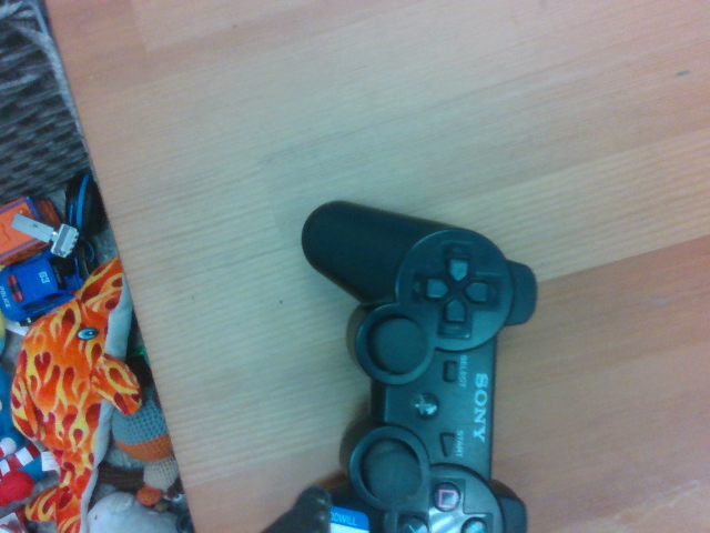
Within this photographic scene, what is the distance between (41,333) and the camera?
67.1 centimetres

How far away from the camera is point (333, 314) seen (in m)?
0.269

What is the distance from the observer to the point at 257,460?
0.267 metres

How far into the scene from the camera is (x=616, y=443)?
0.267 meters

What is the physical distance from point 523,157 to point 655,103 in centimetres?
5.6

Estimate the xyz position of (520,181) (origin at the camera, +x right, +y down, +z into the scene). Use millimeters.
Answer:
(66, -31, 269)

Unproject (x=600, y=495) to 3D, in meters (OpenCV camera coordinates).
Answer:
(0.096, 0.092, 0.266)

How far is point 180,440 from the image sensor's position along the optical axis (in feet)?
0.881

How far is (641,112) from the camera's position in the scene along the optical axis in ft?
0.884

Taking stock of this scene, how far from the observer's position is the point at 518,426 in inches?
10.53

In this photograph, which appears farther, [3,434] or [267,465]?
[3,434]

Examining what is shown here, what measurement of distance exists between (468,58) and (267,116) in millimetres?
84

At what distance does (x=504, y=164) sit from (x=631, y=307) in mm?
75

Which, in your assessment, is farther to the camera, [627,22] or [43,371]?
[43,371]

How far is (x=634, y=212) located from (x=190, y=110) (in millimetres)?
181

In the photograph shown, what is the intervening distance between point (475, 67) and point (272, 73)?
0.266ft

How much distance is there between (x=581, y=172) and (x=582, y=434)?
4.08 inches

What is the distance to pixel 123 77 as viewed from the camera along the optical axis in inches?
10.68

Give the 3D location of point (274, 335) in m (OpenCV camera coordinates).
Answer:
(-0.033, 0.030, 0.269)

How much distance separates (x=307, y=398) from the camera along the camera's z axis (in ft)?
0.879
